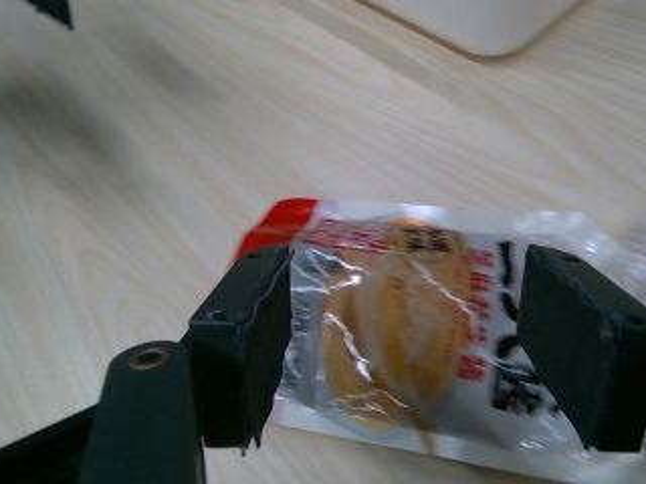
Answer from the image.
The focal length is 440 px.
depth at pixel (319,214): 18.2 centimeters.
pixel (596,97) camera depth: 19.2 centimeters.
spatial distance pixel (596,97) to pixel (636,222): 6.9 centimeters.
